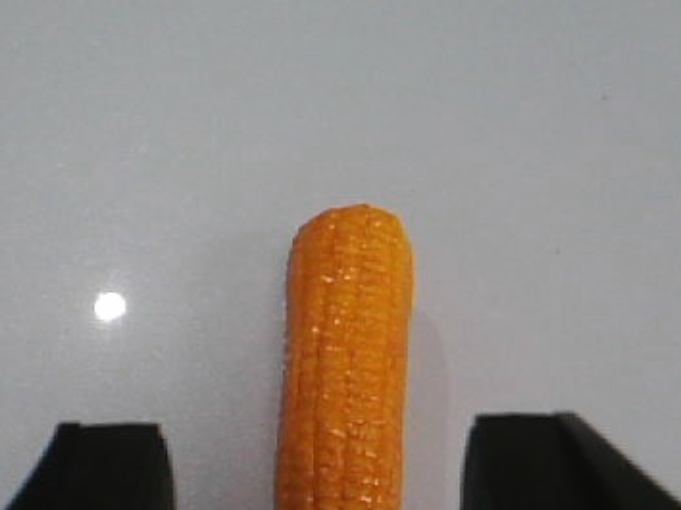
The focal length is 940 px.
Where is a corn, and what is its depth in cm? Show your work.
Position in the image: (349, 272)
Endpoints: (281, 410), (400, 417)
Size in pixels = sqrt((400 - 281)**2 + (417 - 410)**2) = 119 px
Physical size ~ 3.6 cm
Distance = focal length * physical size / size in pixels = 940 * 3.6 / 119 = 28.4 cm
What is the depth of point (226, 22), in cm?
44.6
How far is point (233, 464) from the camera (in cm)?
32.1
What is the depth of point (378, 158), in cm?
39.4
